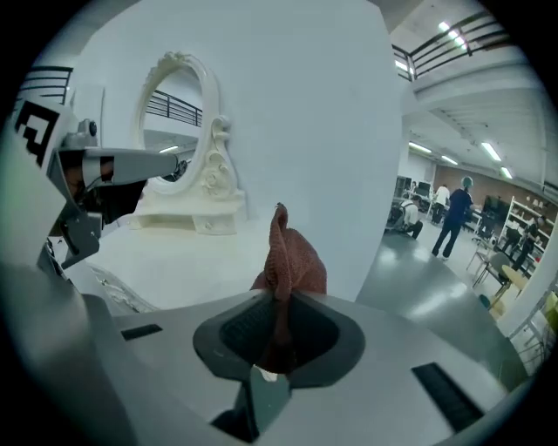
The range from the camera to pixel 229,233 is 464 mm.
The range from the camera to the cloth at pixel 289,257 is 107 mm.
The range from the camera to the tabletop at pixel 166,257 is 337 mm.
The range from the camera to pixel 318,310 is 68 mm.
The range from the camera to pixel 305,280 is 102 mm.
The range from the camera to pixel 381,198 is 449 mm.
